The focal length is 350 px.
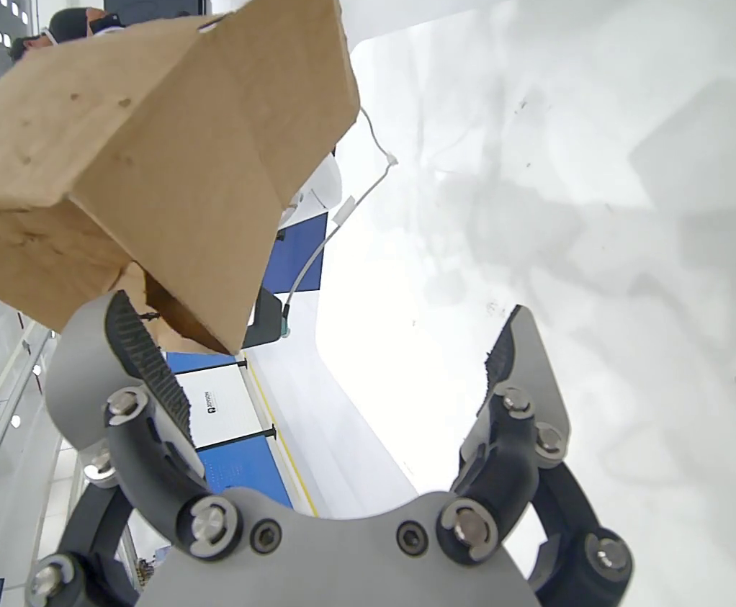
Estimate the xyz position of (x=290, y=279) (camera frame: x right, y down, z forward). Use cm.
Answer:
(-17.6, -5.5, 77.5)

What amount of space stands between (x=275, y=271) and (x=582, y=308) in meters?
0.596

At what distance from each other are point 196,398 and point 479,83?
172.32 inches

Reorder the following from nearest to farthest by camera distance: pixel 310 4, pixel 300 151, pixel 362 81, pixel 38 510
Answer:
pixel 310 4
pixel 300 151
pixel 362 81
pixel 38 510

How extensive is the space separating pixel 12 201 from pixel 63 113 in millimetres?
32

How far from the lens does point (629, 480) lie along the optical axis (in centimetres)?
27.7

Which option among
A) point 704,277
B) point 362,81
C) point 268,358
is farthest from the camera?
point 268,358

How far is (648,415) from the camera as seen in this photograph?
0.264 m

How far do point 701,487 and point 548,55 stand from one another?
351 mm

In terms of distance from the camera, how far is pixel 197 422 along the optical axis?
362.3 centimetres

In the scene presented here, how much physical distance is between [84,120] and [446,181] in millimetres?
377

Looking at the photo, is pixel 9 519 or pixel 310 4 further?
pixel 9 519

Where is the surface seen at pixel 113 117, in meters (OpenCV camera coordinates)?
(-0.067, -0.050, 0.083)

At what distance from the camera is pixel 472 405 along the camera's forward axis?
411 millimetres

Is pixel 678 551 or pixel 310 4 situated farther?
pixel 678 551

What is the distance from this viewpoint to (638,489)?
27.2 centimetres

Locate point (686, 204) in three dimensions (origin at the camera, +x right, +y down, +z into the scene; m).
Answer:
(0.211, -0.065, 0.231)

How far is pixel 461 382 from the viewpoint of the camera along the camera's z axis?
421 mm

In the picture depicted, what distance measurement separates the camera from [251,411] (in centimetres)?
393.0

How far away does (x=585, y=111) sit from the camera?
0.276m

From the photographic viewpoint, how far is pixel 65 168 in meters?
0.075

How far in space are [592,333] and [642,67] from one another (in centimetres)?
19.8

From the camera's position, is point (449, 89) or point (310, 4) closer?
point (310, 4)
